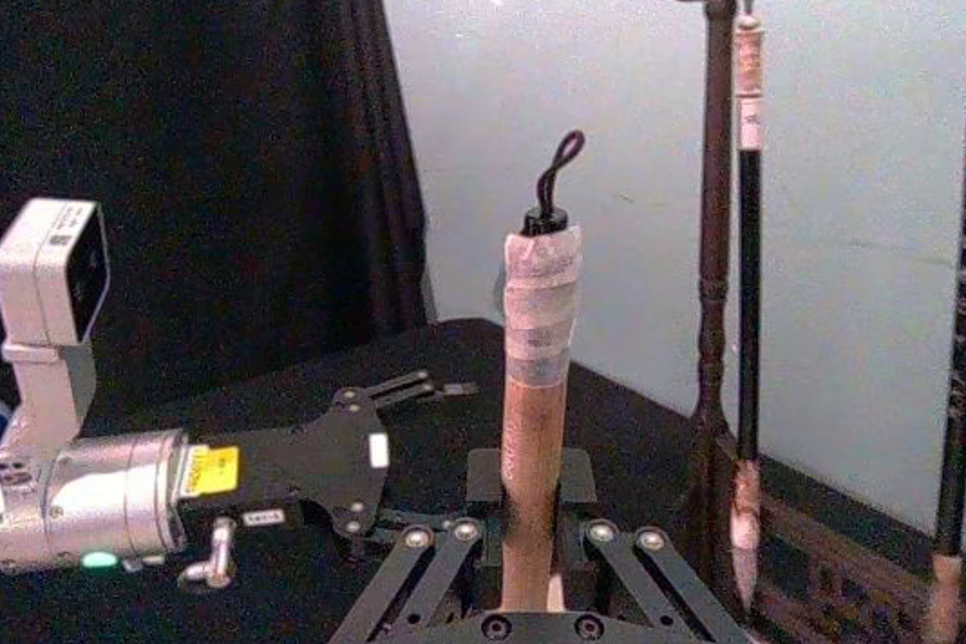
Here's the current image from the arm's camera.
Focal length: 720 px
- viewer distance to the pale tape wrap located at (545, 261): 0.12 m.
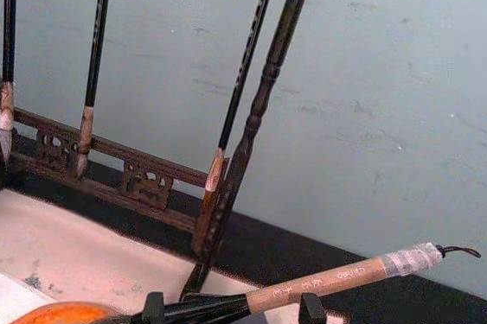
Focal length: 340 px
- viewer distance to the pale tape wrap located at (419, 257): 0.19 m.
